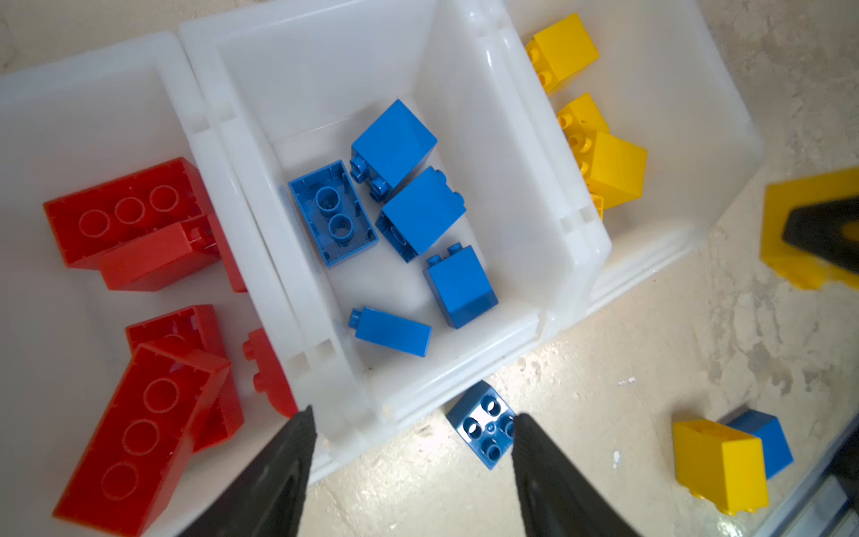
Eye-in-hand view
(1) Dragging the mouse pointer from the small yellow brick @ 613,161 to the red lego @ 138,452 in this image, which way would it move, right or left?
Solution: Left
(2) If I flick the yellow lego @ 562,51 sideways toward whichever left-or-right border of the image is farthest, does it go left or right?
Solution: Left
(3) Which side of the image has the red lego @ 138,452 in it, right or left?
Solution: Left
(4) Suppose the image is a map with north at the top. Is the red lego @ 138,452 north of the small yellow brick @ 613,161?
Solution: No
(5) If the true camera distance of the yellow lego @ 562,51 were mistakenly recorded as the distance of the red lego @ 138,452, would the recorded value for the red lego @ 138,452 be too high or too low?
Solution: Too high
